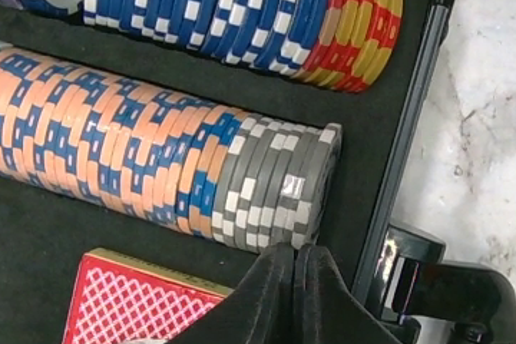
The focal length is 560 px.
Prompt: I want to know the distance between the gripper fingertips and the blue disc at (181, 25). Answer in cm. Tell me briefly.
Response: The distance from the fingertips to the blue disc at (181, 25) is 7.4 cm.

